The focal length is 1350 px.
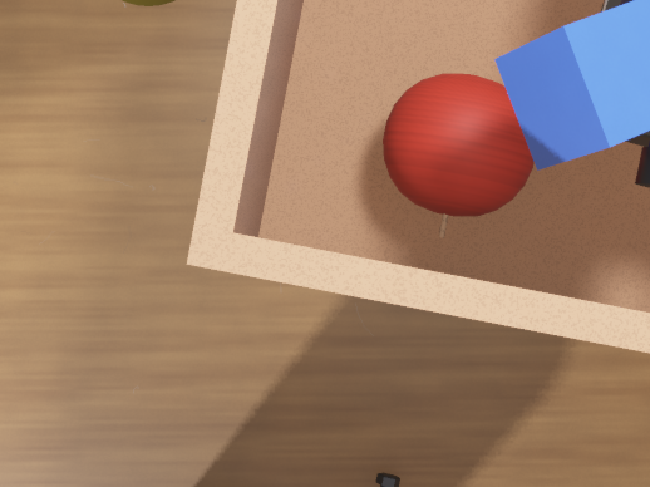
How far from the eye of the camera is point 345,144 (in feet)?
2.016

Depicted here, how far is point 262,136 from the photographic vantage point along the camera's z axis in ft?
1.538

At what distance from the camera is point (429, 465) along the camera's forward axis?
2.027 feet

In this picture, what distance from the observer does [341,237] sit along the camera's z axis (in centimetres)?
61.4

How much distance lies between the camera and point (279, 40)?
17.91 inches

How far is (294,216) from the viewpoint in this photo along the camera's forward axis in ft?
2.015

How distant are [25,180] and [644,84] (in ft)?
0.973

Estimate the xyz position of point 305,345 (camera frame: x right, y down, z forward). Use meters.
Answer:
(-0.009, 0.047, 0.617)

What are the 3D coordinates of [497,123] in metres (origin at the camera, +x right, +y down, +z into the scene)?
(0.071, -0.049, 0.553)

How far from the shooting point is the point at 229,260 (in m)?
0.397

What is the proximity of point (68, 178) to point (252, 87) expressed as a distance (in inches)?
9.42

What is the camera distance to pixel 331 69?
0.615m

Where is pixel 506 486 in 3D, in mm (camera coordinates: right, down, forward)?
(83, 111, 618)

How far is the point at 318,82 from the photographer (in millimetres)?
614

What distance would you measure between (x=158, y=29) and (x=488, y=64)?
15.1 cm

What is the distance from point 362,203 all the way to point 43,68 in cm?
15.8

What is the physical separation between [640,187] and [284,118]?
0.165 m
